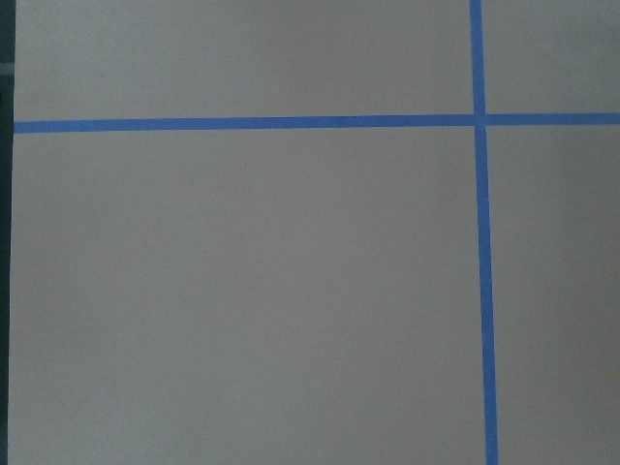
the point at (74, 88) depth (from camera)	37.5 centimetres
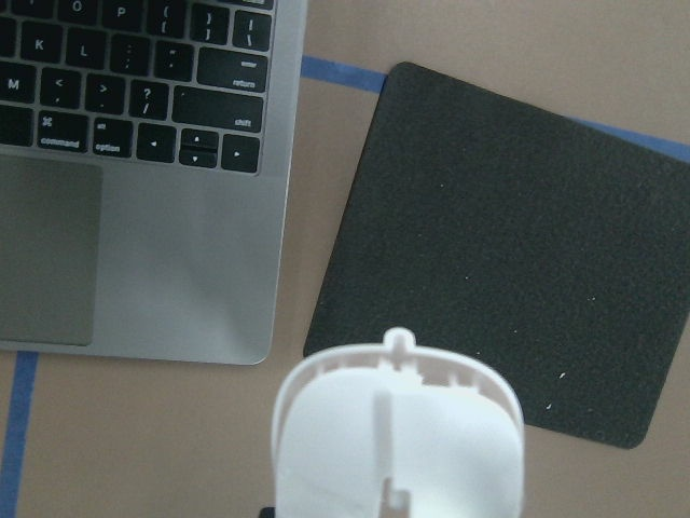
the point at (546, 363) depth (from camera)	28.1 centimetres
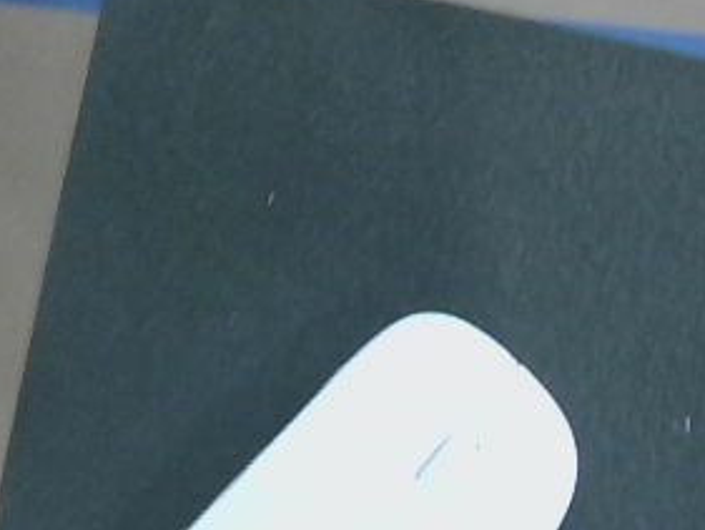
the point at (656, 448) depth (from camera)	26.7 centimetres
